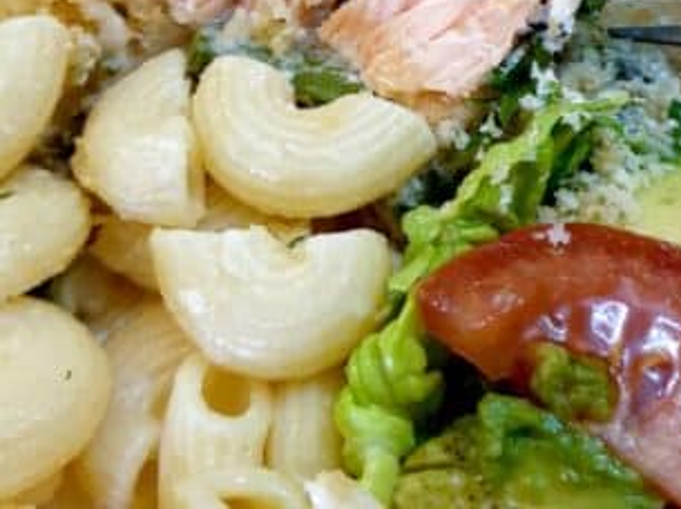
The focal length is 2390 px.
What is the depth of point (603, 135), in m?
0.33
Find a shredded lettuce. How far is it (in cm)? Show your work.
Location: (434, 244)
Opposite edges: (344, 458), (559, 101)
Apparent size = √((559 − 344)² + (458 − 101)²) = 417 px
Real size ≈ 5.5 cm
Distance = focal length × real size / apparent size = 2390 × 5.5 / 417 = 31.5 cm
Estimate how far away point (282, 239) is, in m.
0.32
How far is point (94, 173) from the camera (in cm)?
32.1
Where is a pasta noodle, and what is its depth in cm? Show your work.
Location: (302, 141)
Opposite edges: (195, 117), (420, 166)
Apparent size = √((420 − 195)² + (166 − 117)²) = 230 px
Real size ≈ 3.1 cm
Distance = focal length × real size / apparent size = 2390 × 3.1 / 230 = 32.2 cm
